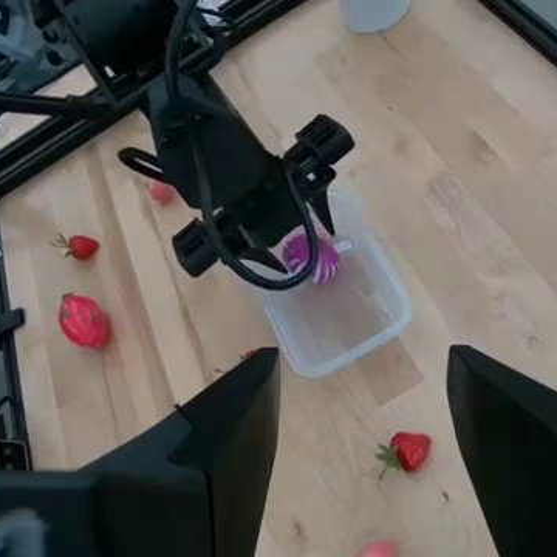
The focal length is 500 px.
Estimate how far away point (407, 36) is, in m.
0.631
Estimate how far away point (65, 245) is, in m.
0.675
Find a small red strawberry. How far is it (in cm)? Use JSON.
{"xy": [403, 455], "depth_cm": 41.2}
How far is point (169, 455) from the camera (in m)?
0.061
